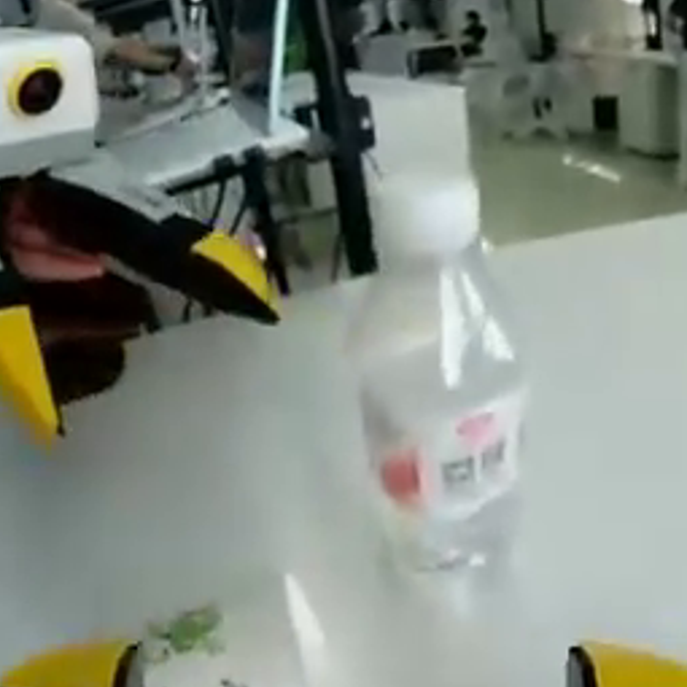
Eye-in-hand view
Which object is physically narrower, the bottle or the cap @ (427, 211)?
cap
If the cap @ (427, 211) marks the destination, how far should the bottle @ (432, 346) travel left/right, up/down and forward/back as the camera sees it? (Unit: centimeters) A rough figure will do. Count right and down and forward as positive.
0, -4, -2
